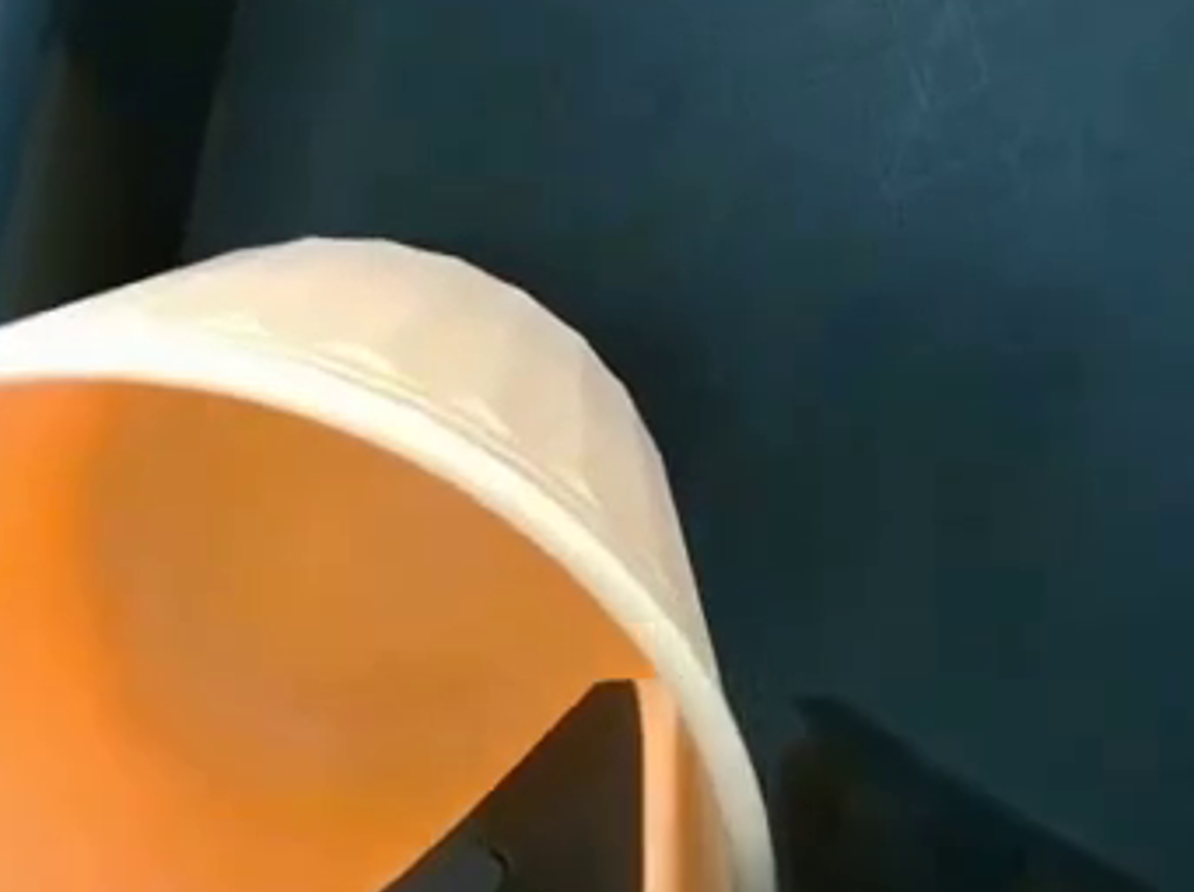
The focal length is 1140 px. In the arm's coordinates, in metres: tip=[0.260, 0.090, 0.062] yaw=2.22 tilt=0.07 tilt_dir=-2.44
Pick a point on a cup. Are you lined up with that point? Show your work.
Cup: at (75, 641)
Going straight down, the gripper lands at: (671, 504)
Offset right in the picture ≈ -0.077 m
Offset up in the picture ≈ -0.003 m
Picture right, in the arm's axes = (cos(yaw), sin(yaw)) = (cos(2.22), sin(2.22)) = (-0.605, 0.797)
Picture up, in the arm's axes = (-sin(yaw), cos(yaw)) = (-0.797, -0.605)
Move = offset right × picture right + offset up × picture up = -0.077 × (-0.605, 0.797) + (-0.003) × (-0.797, -0.605) = (0.049, -0.060) m
Goal = tip + move = (0.260, 0.090) + (0.049, -0.060) = (0.309, 0.030) m
Distance to move = √(0.049² + (-0.060)²) = 0.077 m
Lined up (within 0.02 m)? 0.077 ≥ 0.02, so no
